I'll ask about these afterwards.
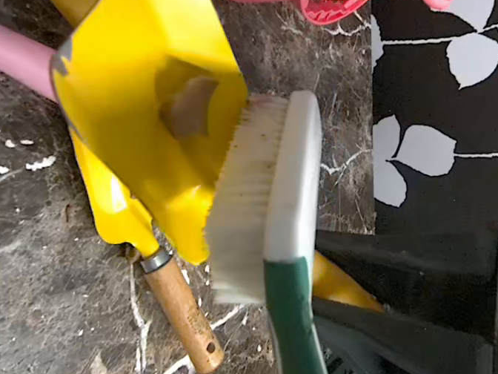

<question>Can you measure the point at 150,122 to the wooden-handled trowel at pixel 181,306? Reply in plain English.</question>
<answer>That's roughly 19.4 centimeters.</answer>
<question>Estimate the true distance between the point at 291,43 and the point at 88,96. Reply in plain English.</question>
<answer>~39.0 centimeters</answer>
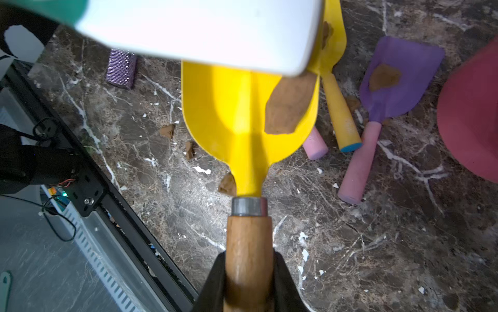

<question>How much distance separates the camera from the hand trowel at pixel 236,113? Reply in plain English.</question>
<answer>9.2 centimeters.</answer>
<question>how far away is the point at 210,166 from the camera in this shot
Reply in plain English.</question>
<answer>The depth is 28.7 centimeters.</answer>
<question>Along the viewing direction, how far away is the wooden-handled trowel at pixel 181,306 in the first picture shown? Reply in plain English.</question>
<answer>About 34.3 centimeters from the camera.</answer>
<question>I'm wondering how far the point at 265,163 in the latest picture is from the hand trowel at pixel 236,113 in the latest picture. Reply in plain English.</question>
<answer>Looks like 2.9 centimeters.</answer>
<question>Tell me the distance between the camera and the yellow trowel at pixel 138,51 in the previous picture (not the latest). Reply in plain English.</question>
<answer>The depth is 16.3 centimeters.</answer>
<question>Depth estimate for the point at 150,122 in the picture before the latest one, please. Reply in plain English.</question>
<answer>Depth: 17.4 centimeters.</answer>
